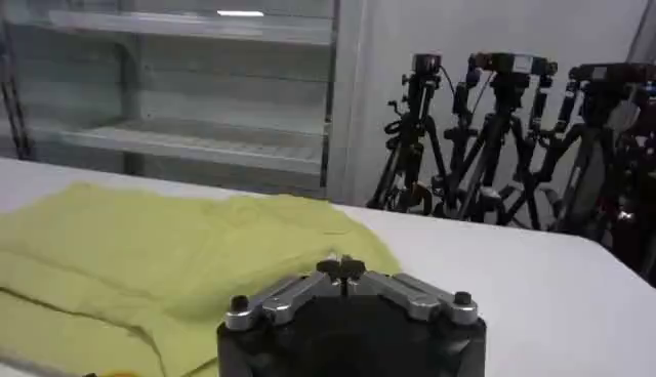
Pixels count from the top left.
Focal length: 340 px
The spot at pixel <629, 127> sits 90.6 cm from the camera.
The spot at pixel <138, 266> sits 35.3 cm from the camera.
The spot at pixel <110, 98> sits 130.6 cm from the camera.
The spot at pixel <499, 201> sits 111.8 cm from the camera.
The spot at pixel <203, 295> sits 31.6 cm from the camera.
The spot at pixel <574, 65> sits 132.5 cm from the camera.
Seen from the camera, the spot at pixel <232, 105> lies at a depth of 135.2 cm.
